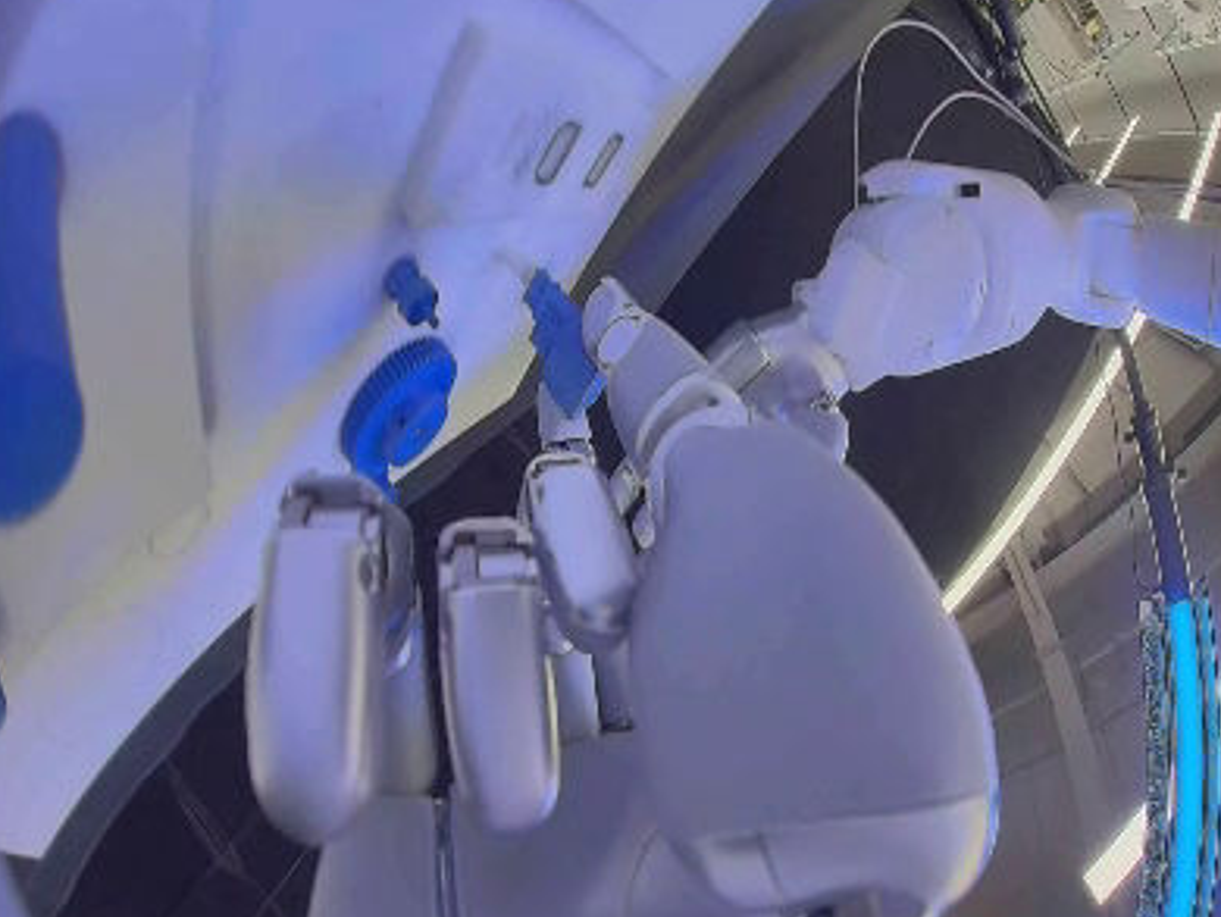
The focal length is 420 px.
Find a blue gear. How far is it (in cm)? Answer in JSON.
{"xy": [399, 408], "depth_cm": 15.6}
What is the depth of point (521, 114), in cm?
11.0
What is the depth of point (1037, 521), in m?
2.177
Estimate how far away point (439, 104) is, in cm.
8.5
